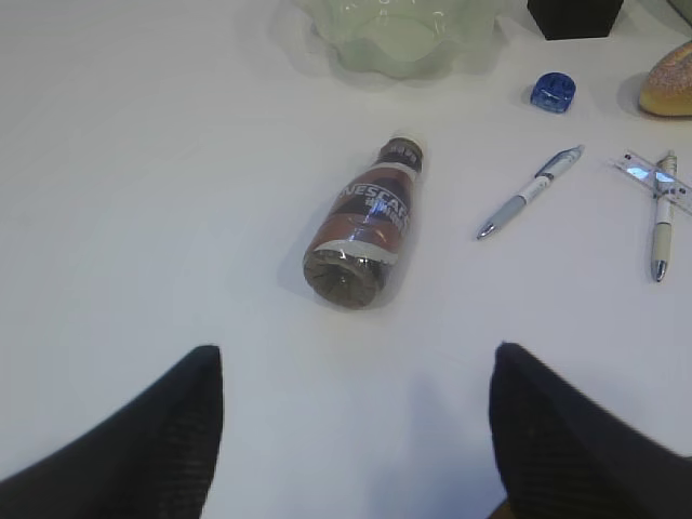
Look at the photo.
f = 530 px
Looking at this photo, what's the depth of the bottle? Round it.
35 centimeters

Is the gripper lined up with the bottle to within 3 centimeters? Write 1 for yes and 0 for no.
0

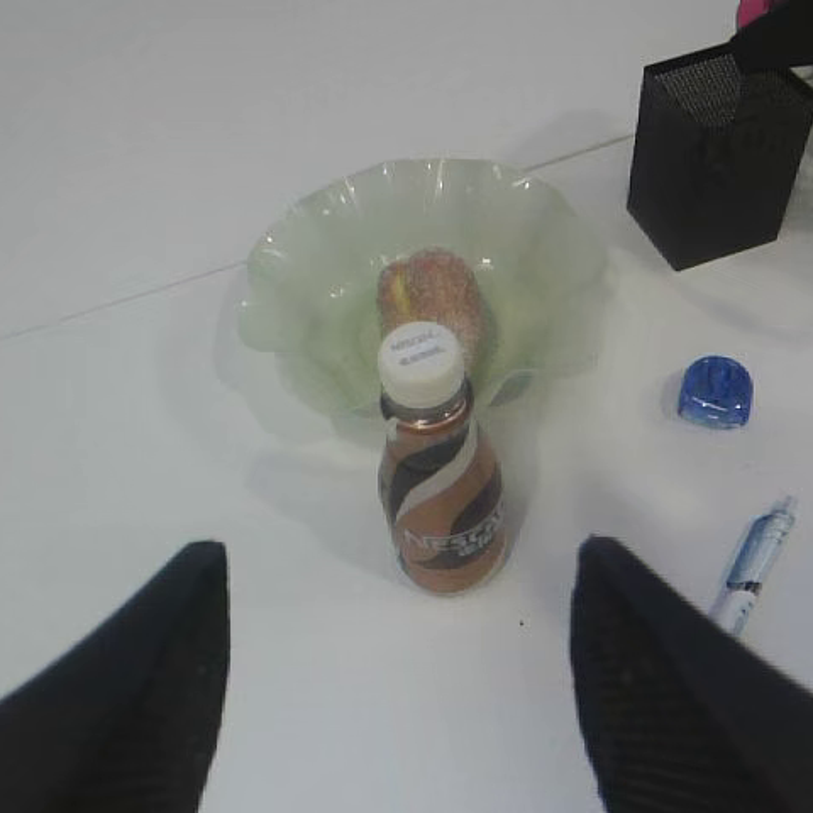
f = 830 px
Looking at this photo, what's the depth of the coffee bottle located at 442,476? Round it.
34 centimeters

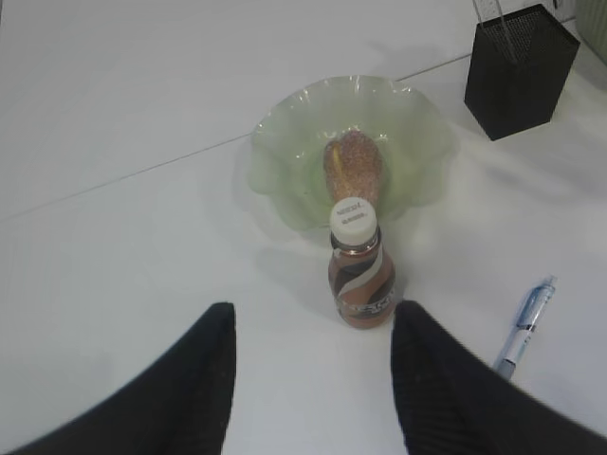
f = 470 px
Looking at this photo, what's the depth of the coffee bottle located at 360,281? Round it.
36 centimeters

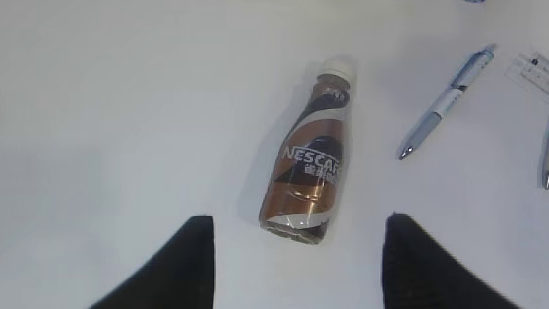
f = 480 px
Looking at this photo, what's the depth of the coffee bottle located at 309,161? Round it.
40 centimeters

